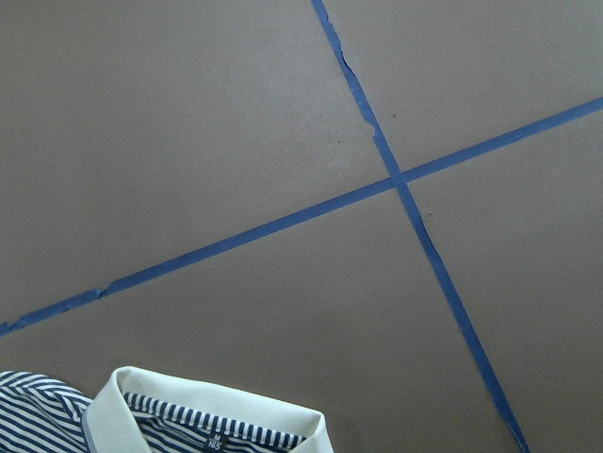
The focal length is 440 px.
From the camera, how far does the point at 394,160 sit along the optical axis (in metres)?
0.376

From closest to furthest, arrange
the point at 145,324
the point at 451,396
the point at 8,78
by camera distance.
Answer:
the point at 451,396 < the point at 145,324 < the point at 8,78

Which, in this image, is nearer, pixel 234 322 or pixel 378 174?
pixel 234 322

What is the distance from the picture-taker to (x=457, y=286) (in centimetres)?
34.5

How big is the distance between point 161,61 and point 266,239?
203 mm

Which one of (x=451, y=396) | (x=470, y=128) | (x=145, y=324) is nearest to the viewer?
(x=451, y=396)

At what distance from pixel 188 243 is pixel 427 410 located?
0.229 metres

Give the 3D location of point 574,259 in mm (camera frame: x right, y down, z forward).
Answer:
(215, 27, 345)

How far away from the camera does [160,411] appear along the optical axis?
0.318 metres

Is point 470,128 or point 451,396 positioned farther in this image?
point 470,128

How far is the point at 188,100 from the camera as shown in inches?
15.86

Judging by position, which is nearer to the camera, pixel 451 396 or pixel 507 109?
pixel 451 396

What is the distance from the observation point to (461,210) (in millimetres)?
361

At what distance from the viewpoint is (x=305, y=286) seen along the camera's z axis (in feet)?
1.158

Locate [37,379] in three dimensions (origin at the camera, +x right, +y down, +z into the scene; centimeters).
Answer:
(-20.9, 12.2, 34.1)

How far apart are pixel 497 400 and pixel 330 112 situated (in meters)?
0.269

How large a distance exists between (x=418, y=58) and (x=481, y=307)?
0.750 feet

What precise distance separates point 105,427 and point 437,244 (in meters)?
0.278

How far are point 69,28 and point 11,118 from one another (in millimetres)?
106

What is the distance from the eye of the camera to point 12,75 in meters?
0.421

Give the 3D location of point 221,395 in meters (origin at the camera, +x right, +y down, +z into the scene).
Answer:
(-0.059, 0.125, 0.320)

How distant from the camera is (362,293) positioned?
0.349 m

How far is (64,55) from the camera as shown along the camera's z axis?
0.423m
